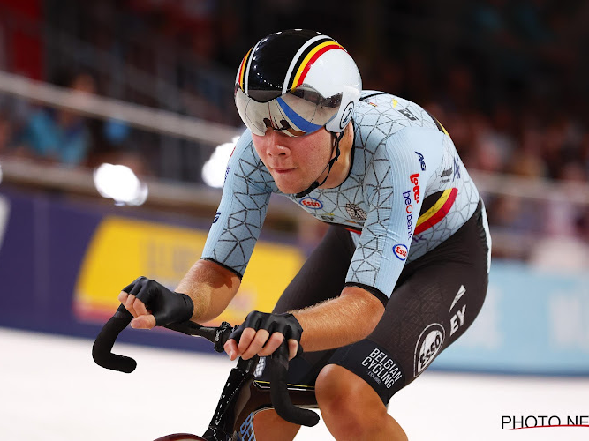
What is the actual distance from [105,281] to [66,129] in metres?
1.19

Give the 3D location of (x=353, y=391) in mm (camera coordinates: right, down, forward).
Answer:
(186, 536, 5319)

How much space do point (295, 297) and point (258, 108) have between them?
5.37ft

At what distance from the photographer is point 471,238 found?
21.1ft

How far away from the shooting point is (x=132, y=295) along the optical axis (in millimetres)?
4800

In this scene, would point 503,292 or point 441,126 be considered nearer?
point 441,126

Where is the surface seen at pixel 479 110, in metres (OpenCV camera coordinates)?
(2.55, -1.52, 23.36)

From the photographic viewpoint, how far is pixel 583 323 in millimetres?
14851

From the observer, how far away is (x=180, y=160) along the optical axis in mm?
12881

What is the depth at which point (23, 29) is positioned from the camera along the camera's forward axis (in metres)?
14.0

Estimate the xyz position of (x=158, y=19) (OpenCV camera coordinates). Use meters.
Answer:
(-1.49, -2.20, 18.57)

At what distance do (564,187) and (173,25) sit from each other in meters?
4.69

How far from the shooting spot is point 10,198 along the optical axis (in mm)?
11685

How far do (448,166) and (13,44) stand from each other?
8.44m

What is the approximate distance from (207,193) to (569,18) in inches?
680

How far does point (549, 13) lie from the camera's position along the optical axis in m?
28.6

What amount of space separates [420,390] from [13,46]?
460 centimetres

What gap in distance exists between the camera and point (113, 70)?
611 inches

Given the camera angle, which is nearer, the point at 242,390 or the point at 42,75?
the point at 242,390

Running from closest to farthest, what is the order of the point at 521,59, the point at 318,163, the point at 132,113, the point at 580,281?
the point at 318,163 → the point at 132,113 → the point at 580,281 → the point at 521,59

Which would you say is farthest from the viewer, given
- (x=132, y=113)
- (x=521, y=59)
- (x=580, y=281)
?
(x=521, y=59)

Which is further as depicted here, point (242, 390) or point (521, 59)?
point (521, 59)

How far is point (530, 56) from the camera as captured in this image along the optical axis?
2716cm
